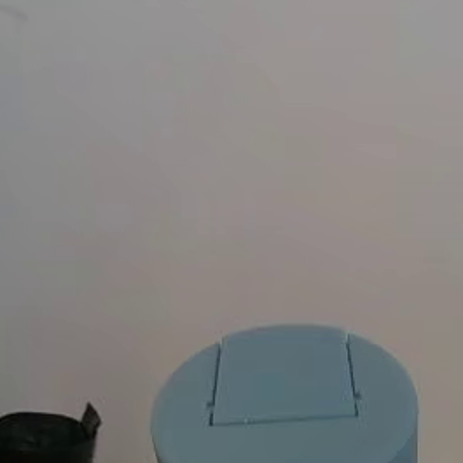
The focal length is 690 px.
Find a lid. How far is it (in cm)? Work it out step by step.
Location: (282, 427)
Opposite edges: (158, 455), (414, 455)
Span in pixels = 414 − 158 = 256 px
True span ≈ 4.1 cm
Depth = focal length × true span / span in pixels = 690 × 4.1 / 256 = 11.1 cm
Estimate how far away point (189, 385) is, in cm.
12.4
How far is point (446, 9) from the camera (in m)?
0.34
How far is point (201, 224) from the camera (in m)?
0.40
